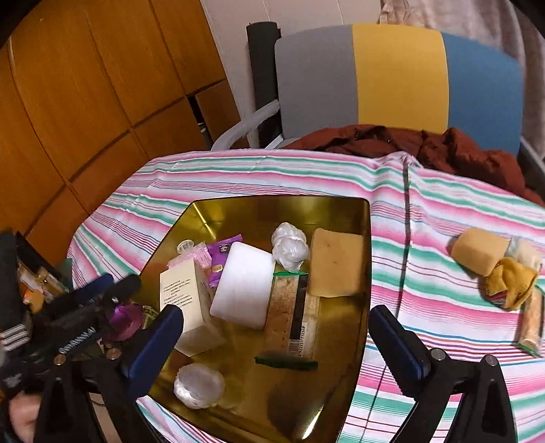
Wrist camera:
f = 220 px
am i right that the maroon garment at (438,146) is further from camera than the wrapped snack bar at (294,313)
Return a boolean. True
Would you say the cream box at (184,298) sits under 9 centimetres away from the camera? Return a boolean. False
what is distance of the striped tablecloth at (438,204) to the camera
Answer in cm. Around 28.5 centimetres
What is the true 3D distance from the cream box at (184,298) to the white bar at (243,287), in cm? Around 6.5 centimetres
